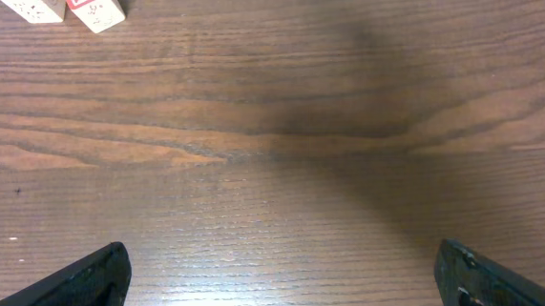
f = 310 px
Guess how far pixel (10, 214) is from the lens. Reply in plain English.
Approximately 9.2 inches.
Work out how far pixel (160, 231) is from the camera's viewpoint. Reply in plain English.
Approximately 9.0 inches.
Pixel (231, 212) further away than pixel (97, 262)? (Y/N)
Y.
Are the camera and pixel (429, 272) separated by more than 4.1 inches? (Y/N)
Y.
